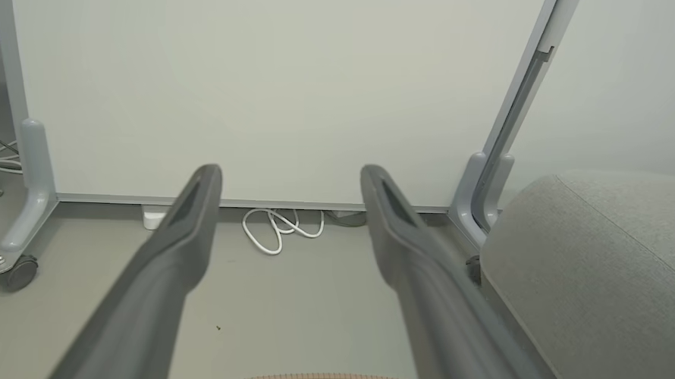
proximity winner the surface at (133,233) vs the surface at (563,177) - the surface at (563,177)
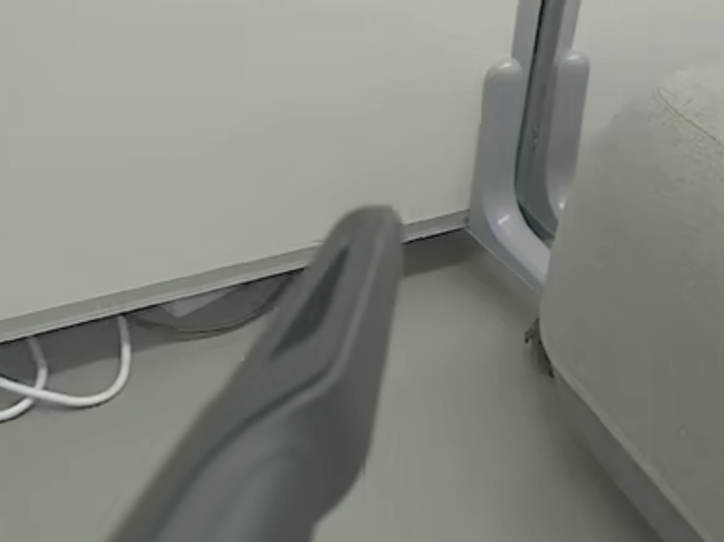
proximity winner the surface at (334,58) vs the surface at (637,221) - the surface at (637,221)
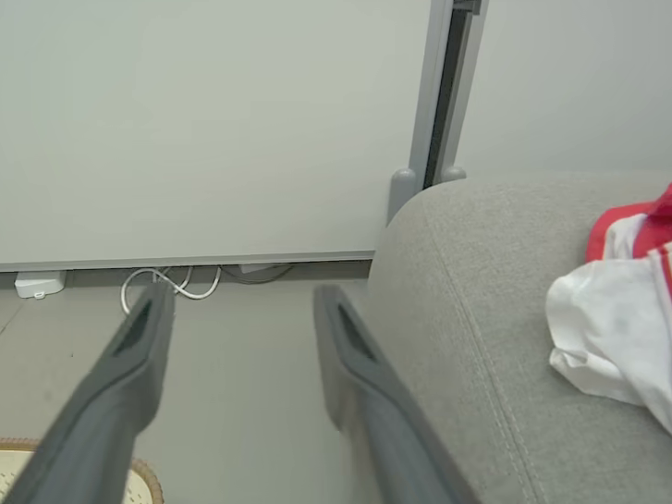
proximity winner the surface at (268,364) vs the surface at (498,440) - the surface at (498,440)
